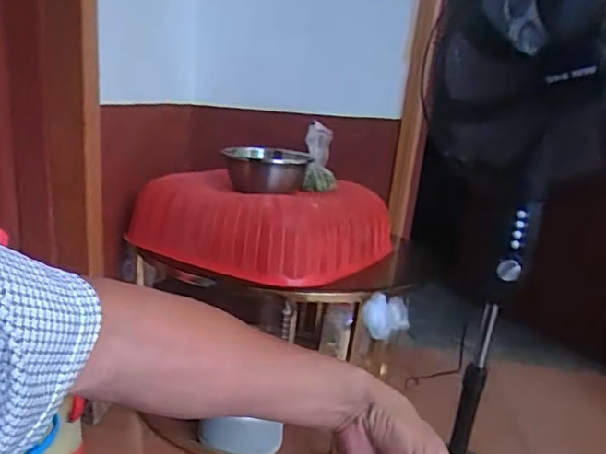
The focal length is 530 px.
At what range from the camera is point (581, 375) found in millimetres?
1753

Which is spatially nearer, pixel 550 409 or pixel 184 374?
pixel 184 374

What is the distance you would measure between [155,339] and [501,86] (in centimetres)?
77.4

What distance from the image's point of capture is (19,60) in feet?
3.703

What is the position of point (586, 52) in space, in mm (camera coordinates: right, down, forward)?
(402, -246, 846)

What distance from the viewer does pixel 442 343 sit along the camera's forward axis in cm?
206.6

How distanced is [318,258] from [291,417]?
71.1 cm

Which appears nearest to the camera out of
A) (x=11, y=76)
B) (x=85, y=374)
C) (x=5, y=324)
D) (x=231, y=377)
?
(x=5, y=324)

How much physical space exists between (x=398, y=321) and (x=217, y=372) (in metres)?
0.827

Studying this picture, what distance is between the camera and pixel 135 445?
47.14 inches

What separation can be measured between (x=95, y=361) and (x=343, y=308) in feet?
4.538

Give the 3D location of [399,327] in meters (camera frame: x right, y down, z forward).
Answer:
(0.208, 0.222, 1.173)

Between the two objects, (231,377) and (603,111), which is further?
(603,111)

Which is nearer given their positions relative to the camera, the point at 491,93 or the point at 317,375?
the point at 317,375

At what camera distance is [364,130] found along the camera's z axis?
1775 mm

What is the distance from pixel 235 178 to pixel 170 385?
38.66 inches

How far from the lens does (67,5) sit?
103.6cm

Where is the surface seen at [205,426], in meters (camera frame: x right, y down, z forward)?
(-0.235, 0.483, 1.218)

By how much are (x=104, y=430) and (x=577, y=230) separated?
1728 millimetres

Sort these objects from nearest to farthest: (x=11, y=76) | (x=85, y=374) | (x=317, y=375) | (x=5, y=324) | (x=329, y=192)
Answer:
(x=5, y=324) → (x=85, y=374) → (x=317, y=375) → (x=11, y=76) → (x=329, y=192)

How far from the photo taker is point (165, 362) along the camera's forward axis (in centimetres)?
36.3

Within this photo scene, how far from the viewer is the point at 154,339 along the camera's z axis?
36.2cm

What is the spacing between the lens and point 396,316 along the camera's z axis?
3.812 feet
